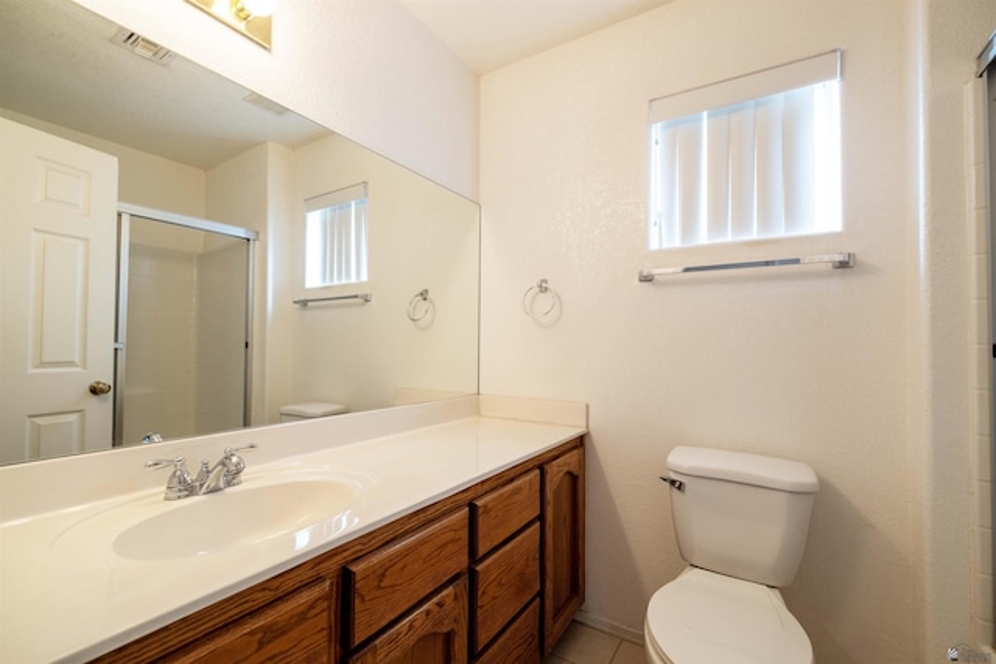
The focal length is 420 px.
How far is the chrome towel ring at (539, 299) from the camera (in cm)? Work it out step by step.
Opposite edges: (528, 287), (554, 322)
Real size ≈ 19.5 cm
Size in pixels = sqrt((554 - 528)^2 + (322 - 287)^2) = 44 px
Depth = focal length * real size / size in pixels = 420 * 19.5 / 44 = 186.1 cm
